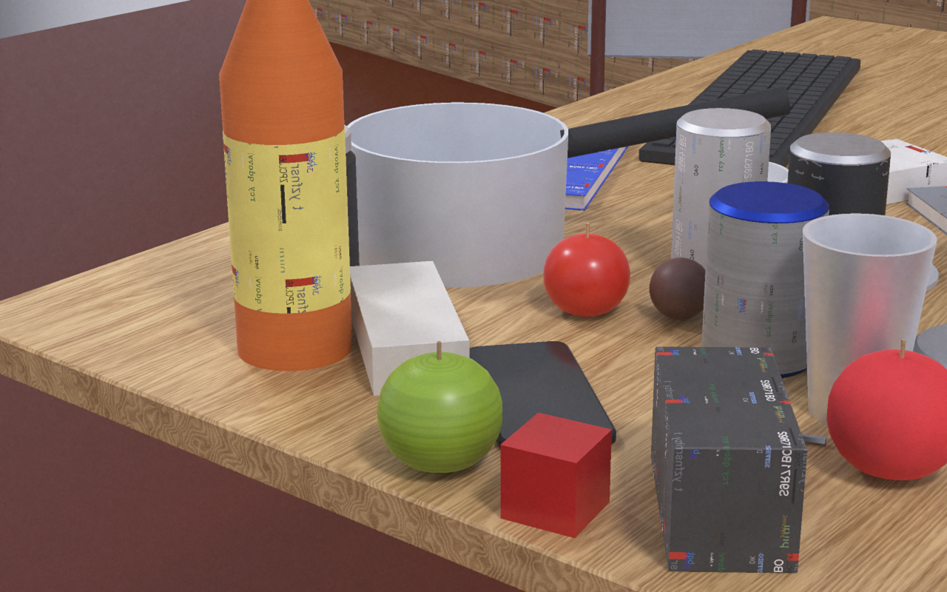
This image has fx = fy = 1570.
Input: Depth-wise, the pot at 487,198 or the can at 759,269: which comes first?
Output: the can
Input: How far do you reckon the block at 402,316 is from the can at 759,269? I need it in centimeters. Don't use digits.
Output: twenty-three centimetres
Input: Under 200 centimetres from the camera, the surface at 379,359?
Output: yes
